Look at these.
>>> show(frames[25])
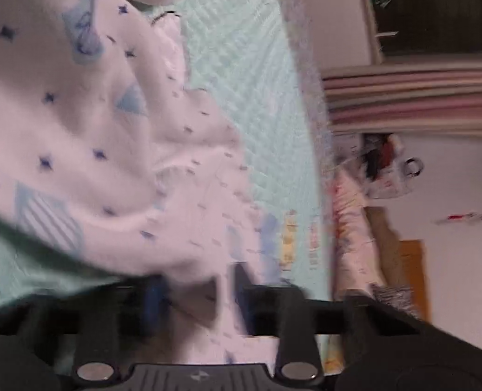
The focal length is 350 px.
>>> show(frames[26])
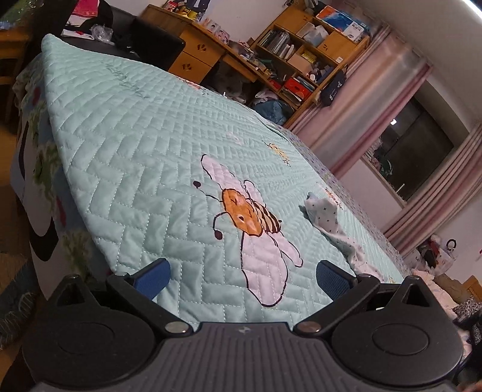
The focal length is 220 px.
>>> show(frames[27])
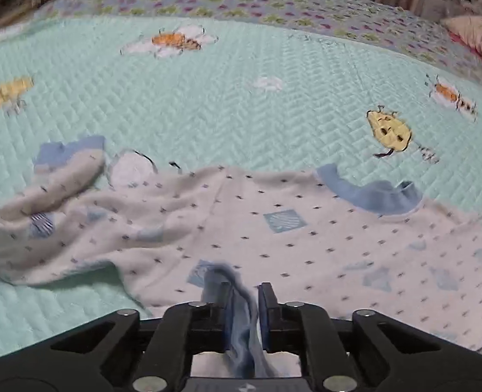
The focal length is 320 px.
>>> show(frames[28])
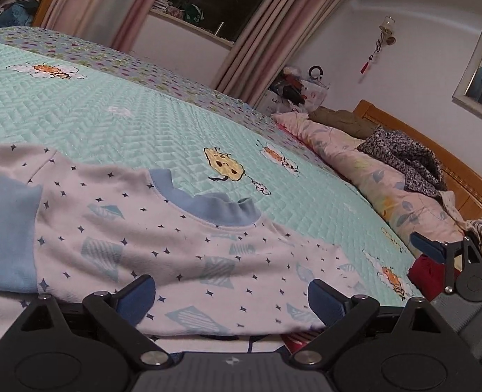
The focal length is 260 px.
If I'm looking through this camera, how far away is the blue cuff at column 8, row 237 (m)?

0.10 m

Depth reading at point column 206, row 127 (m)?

0.55 m

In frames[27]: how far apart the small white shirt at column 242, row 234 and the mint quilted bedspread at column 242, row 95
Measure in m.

0.23 m

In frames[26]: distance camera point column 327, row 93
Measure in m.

2.00 m

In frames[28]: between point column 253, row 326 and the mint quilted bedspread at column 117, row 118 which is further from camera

The mint quilted bedspread at column 117, row 118

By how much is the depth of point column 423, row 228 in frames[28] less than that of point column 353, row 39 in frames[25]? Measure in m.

1.40 m

